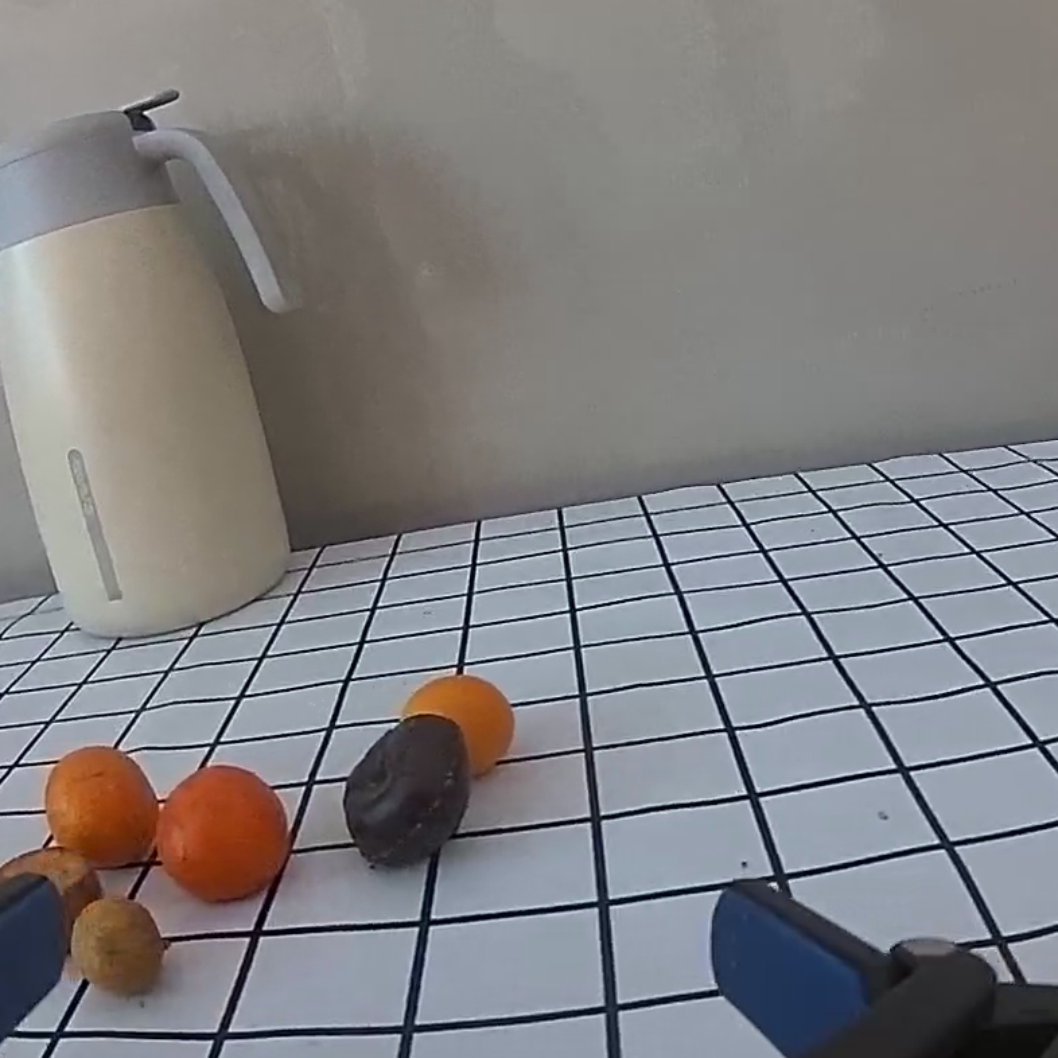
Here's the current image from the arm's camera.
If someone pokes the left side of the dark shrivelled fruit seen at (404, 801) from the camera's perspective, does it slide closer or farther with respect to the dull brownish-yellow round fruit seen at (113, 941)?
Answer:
farther
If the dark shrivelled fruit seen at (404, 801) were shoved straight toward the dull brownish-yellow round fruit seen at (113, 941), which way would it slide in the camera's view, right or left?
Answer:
left
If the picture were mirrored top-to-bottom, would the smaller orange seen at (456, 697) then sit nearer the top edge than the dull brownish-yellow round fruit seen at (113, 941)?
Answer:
no
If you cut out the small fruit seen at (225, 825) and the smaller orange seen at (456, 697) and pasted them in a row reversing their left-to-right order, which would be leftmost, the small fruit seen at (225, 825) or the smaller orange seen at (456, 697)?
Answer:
the smaller orange
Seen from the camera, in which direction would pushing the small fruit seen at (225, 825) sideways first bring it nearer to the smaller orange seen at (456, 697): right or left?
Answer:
right
